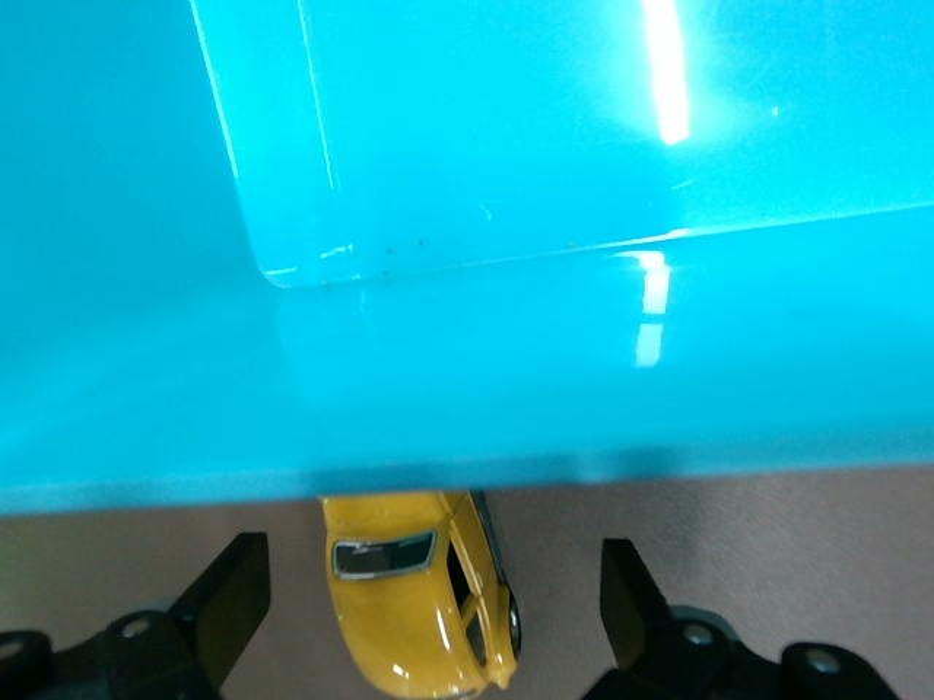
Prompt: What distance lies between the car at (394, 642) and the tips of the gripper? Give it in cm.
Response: Distance is 2.2 cm.

